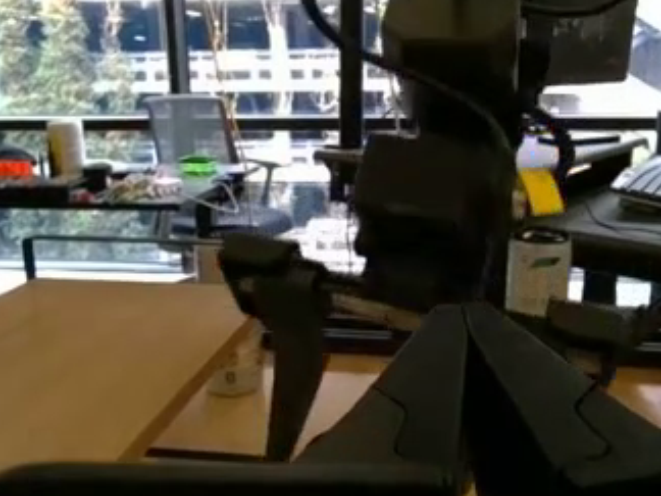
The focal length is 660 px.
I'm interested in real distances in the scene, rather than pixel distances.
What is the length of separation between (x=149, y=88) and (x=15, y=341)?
327.4cm

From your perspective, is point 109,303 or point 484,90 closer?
point 484,90

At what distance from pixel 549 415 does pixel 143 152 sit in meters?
3.64

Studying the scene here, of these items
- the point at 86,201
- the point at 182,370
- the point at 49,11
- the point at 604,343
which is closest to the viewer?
the point at 604,343

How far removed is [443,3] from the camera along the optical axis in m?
0.29

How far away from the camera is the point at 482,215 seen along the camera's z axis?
0.27 m

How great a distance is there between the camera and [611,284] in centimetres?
94.1

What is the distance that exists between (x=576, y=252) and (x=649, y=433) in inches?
37.10

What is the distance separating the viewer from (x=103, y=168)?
237.8cm

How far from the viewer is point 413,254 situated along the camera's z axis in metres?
0.29

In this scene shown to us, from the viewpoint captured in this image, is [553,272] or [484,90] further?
[553,272]

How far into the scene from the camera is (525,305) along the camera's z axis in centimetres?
65.9

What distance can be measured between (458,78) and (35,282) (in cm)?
38.9

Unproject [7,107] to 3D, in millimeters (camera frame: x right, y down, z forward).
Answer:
(-1702, -750, 3628)

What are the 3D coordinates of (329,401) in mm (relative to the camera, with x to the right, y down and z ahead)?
(1, 142, 627)

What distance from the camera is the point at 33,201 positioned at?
7.039 feet

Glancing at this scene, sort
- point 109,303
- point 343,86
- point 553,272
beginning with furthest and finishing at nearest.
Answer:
point 343,86 → point 553,272 → point 109,303

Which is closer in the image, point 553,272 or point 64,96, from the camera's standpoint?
point 553,272

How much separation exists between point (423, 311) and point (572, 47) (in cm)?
98.7

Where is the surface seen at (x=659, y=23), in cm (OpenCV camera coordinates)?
(169.1, -115.0, 318.0)

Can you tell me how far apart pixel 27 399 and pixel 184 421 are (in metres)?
0.27

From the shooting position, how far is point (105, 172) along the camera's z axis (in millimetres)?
2354

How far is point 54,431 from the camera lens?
31.3 cm
